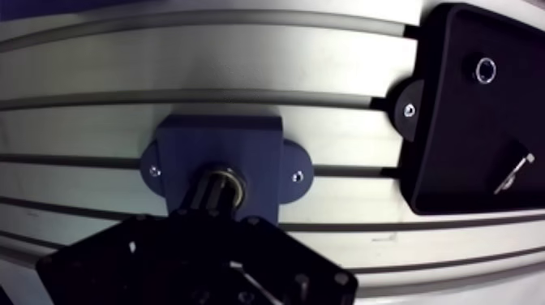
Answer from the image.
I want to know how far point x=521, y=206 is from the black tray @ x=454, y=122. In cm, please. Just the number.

12

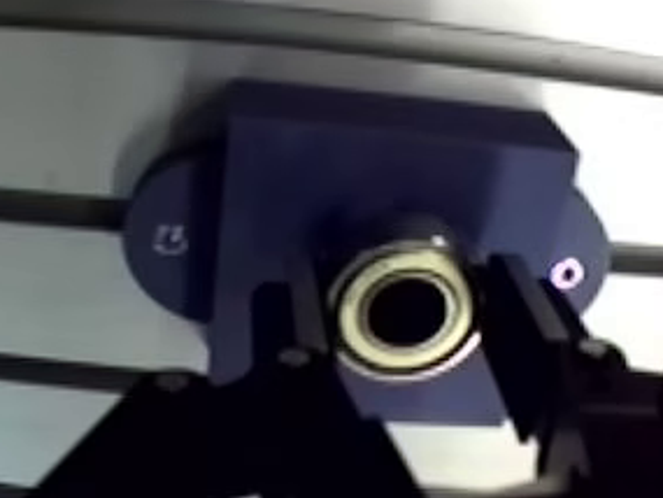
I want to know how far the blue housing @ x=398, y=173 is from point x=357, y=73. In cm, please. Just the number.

3

